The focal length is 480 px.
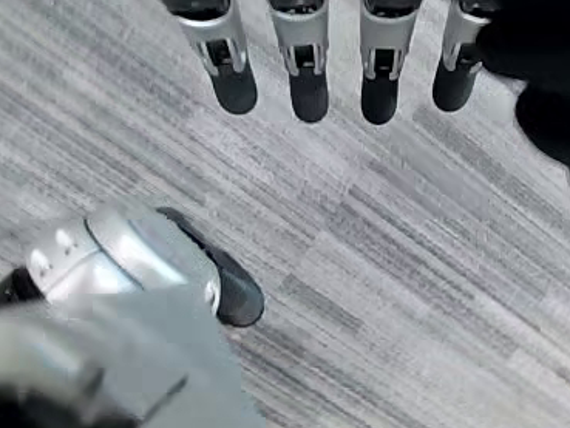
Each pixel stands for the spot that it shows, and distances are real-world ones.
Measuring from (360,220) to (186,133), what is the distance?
0.23 metres

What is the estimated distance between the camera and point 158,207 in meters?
0.59

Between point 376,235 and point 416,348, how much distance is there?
0.547ft

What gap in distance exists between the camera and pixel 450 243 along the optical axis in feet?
2.06

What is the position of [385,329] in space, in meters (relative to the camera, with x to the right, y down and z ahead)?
(0.133, 0.155, 0.628)

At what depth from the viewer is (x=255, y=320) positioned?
23.74 inches

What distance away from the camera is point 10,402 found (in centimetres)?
12.8

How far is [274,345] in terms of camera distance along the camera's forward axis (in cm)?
61.4

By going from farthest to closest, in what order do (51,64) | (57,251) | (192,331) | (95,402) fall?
(51,64)
(57,251)
(192,331)
(95,402)

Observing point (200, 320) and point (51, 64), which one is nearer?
point (200, 320)

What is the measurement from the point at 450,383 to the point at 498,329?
0.328 ft

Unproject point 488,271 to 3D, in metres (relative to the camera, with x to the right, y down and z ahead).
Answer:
(0.280, 0.079, 0.629)

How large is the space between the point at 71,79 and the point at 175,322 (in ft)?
1.44

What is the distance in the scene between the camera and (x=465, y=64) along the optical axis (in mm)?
178

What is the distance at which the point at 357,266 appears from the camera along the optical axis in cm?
61.3

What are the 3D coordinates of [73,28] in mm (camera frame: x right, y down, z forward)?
(-222, -200, 580)

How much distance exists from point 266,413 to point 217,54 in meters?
0.55

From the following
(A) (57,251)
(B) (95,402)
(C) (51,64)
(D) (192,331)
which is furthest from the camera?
(C) (51,64)

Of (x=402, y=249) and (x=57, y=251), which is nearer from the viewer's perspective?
(x=57, y=251)

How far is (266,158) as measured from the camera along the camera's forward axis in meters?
0.59

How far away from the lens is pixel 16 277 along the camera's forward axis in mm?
343

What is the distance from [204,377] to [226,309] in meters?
0.36

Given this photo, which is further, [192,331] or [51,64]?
[51,64]
